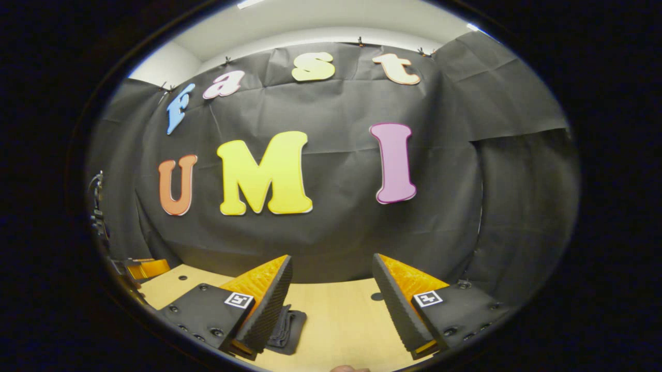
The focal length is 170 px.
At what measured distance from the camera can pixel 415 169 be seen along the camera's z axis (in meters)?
0.539

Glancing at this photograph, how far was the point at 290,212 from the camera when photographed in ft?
1.816

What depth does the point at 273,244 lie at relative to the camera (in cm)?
57.6

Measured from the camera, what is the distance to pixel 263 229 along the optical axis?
22.11 inches

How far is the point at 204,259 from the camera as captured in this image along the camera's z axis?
599mm

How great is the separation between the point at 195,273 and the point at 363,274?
32.67 inches

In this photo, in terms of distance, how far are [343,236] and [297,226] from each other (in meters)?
0.164

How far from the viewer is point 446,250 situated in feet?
1.953

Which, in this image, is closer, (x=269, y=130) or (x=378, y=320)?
(x=378, y=320)

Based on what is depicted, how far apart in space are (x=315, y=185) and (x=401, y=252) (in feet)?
1.447

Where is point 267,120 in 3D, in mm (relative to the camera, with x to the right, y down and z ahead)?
(-216, -334, 524)

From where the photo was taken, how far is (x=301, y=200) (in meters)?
0.550

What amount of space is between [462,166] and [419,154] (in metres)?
0.227

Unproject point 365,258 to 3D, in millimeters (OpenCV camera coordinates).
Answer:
(149, 244, 610)

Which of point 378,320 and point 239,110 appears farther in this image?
point 239,110

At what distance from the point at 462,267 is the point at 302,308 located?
31.19 inches

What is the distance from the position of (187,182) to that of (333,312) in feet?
2.608

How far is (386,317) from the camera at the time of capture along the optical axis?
1.280 feet

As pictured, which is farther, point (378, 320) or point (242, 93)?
point (242, 93)

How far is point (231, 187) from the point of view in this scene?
0.536 meters

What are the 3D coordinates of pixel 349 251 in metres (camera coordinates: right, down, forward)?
(0.082, 0.206, 0.599)
